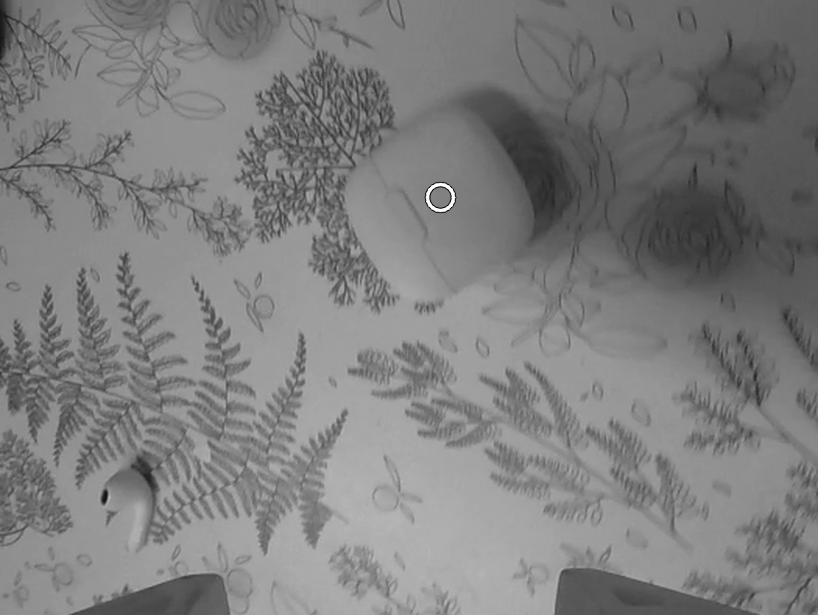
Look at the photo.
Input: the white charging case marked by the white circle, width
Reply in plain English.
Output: 4.4 cm or so.
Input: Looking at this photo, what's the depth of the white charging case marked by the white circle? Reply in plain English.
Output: The camera is 15.6 cm from the white charging case marked by the white circle.
